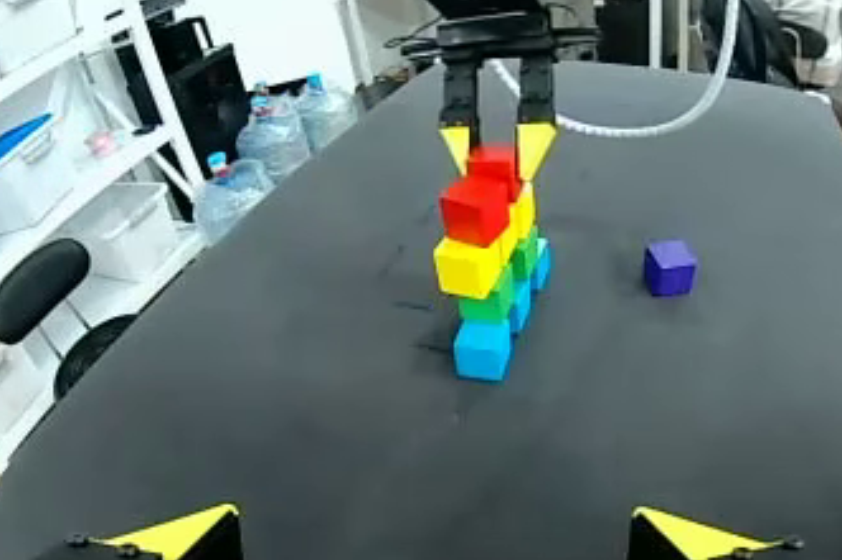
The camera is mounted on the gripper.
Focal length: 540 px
If the wrist camera were aimed at the purple cube at (670, 264), which way should it pan to aim at the red cube at (472, 206), left or right? left
Two claims: the red cube at (472, 206) is to the left of the purple cube at (670, 264), or the red cube at (472, 206) is to the right of the purple cube at (670, 264), from the camera's view. Which direction appears in the false claim: left or right? right
